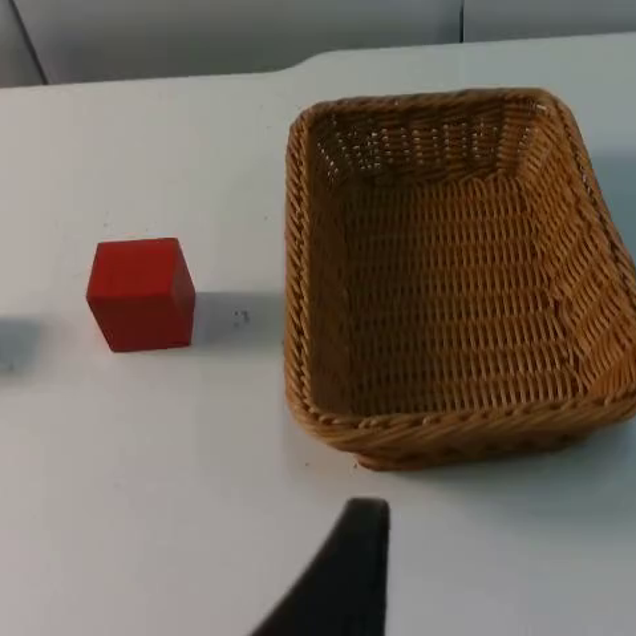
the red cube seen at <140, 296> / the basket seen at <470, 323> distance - 20.4 centimeters
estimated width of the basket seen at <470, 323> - 20.0 centimeters
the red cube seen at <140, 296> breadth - 7.0 centimeters
